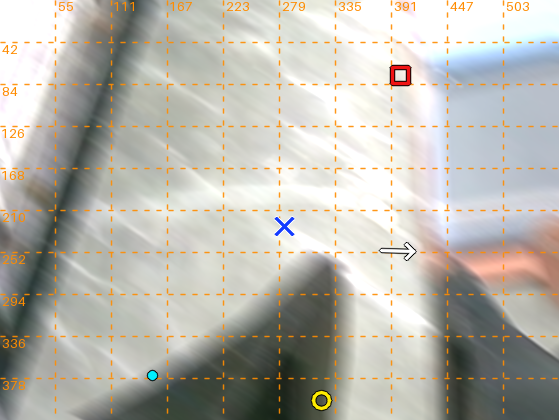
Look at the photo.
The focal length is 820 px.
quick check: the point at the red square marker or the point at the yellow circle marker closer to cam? point at the yellow circle marker
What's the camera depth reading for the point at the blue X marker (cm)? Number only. 31.5
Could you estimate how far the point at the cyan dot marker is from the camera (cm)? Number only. 31.7
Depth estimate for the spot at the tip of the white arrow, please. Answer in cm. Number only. 29.0
